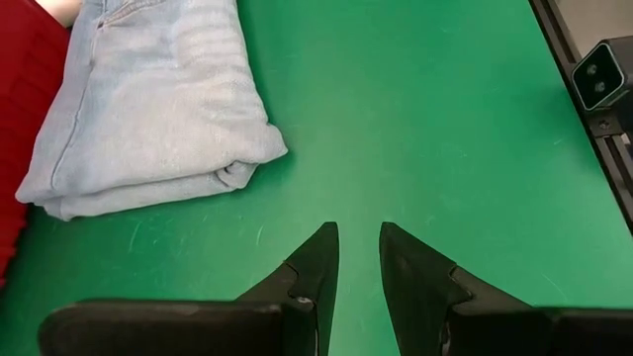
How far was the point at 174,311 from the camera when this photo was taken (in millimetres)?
35

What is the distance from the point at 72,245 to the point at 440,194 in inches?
15.12

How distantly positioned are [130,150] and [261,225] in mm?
152

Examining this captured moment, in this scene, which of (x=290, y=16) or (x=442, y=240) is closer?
(x=442, y=240)

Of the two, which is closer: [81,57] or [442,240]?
[442,240]

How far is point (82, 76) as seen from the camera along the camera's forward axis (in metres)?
0.374

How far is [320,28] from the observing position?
0.388m

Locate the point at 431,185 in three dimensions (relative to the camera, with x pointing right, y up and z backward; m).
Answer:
(0.104, -0.004, -0.295)

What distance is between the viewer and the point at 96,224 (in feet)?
1.133

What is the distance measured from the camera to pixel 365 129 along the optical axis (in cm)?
32.8

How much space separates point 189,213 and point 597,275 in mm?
362

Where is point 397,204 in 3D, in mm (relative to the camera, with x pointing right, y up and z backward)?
(71, -21, -294)

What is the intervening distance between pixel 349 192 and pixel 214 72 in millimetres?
199

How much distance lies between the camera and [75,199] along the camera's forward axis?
329 mm

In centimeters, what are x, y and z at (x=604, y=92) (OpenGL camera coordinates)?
(23.3, 7.2, -25.9)

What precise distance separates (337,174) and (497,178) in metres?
0.145

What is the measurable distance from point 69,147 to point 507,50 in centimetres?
46.6

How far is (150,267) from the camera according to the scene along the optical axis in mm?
316

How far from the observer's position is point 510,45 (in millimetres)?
331

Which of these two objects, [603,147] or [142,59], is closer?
[603,147]

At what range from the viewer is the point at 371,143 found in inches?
12.61
